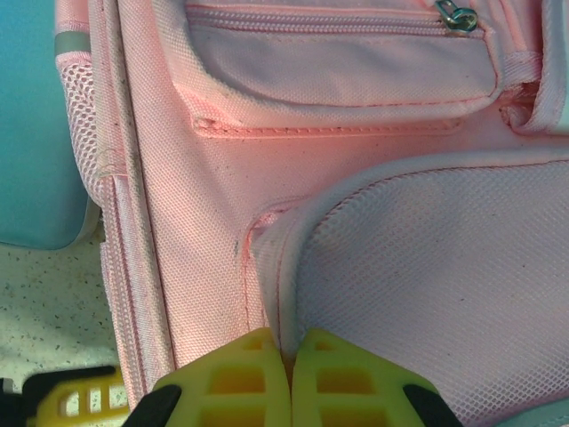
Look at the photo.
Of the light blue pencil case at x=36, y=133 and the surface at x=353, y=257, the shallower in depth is the surface at x=353, y=257.
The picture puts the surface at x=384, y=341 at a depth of 3.7 inches.
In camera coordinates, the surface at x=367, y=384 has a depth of 2.6 inches.
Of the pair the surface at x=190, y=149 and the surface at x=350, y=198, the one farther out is the surface at x=190, y=149.
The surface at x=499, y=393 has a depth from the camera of 3.9 inches.
